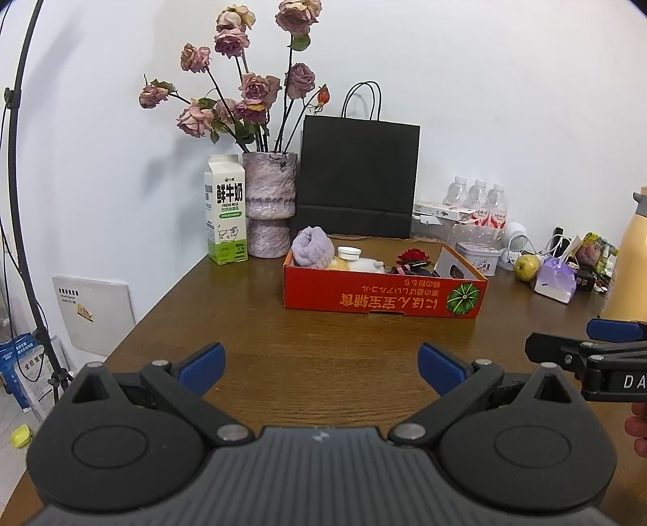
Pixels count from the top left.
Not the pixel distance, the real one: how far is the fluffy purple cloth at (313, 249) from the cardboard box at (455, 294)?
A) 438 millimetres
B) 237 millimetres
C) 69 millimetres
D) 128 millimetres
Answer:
B) 237 millimetres
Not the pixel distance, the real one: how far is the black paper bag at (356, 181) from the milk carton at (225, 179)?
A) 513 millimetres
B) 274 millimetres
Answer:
B) 274 millimetres
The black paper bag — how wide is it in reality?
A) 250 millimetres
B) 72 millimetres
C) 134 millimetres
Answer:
A) 250 millimetres
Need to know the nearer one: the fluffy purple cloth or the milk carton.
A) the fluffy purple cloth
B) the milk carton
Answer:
A) the fluffy purple cloth
